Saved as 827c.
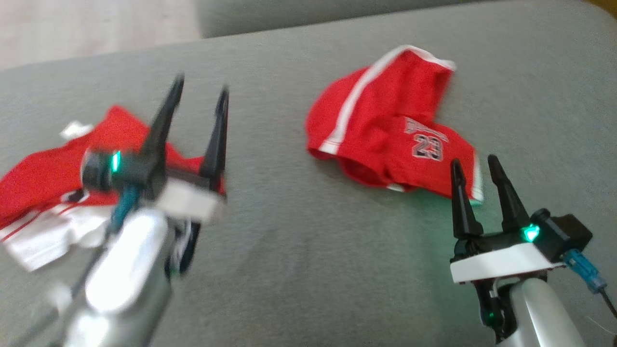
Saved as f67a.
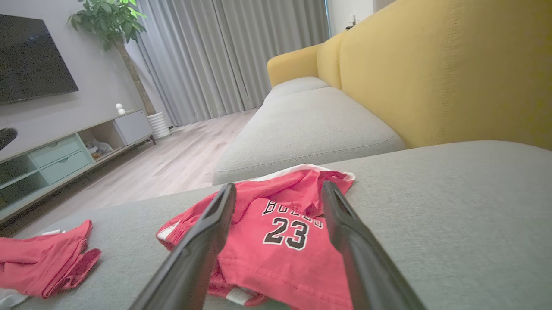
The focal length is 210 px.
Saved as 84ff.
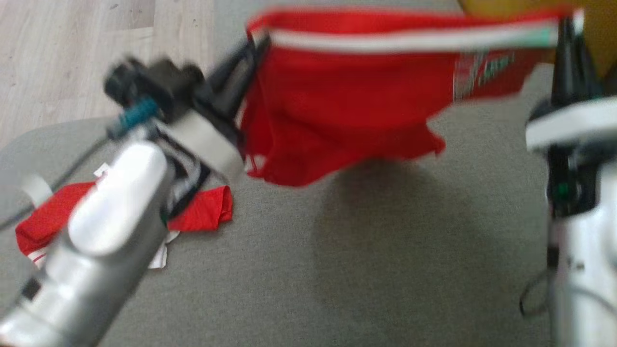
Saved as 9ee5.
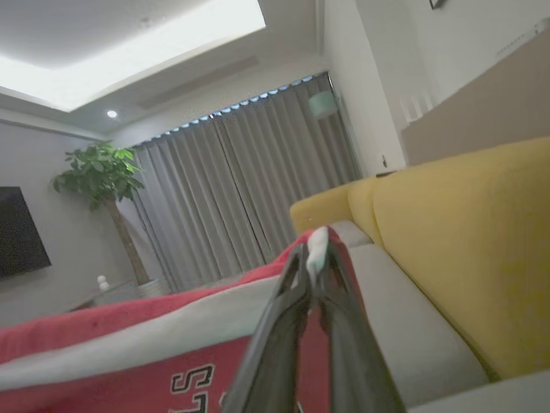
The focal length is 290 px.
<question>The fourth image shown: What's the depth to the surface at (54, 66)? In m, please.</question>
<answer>2.679 metres</answer>
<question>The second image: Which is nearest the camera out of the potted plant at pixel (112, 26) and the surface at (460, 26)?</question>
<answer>The surface at (460, 26)</answer>
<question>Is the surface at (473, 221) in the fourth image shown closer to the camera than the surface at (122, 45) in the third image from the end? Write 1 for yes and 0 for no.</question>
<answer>1</answer>
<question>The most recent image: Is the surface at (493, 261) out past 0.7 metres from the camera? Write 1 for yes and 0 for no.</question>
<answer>0</answer>
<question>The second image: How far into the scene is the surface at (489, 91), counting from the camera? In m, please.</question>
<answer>0.426 metres</answer>
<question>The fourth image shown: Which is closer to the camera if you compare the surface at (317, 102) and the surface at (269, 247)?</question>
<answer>The surface at (317, 102)</answer>
